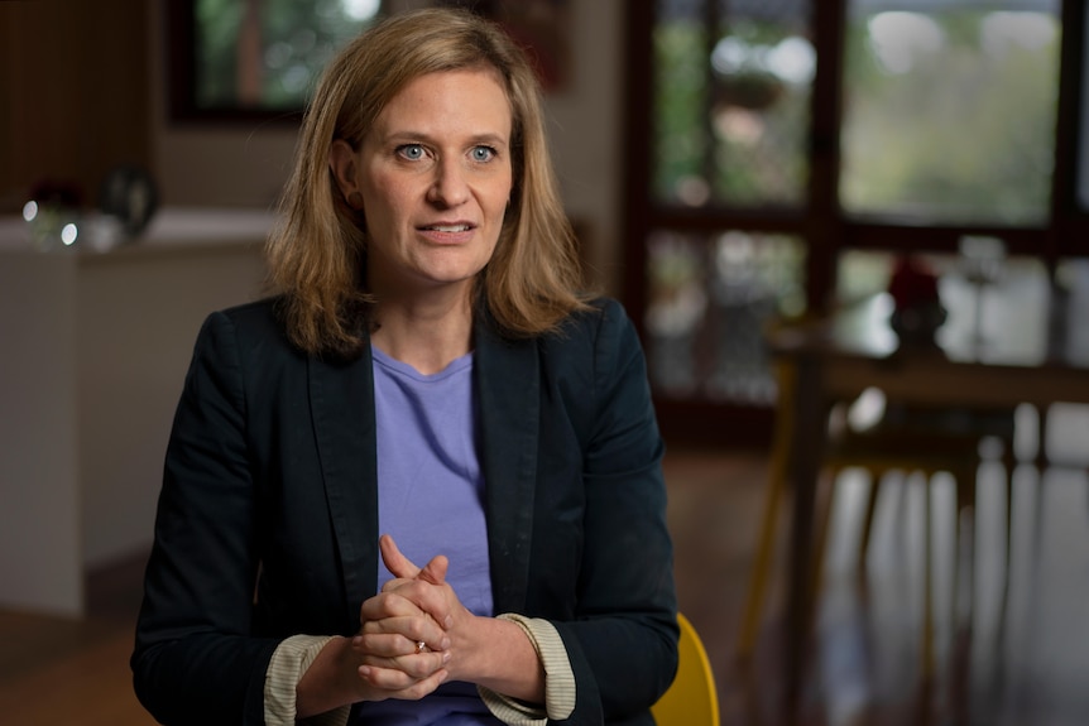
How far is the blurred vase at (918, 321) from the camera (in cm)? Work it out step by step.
Endpoints: (889, 318), (946, 318)
Actual size ~ 12.2 cm
Size in the image = 946 - 889 = 57 px
Focal length ~ 2830 px
Distance from the camera = focal length * actual size / size in the image = 2830 * 12.2 / 57 = 605.7 cm
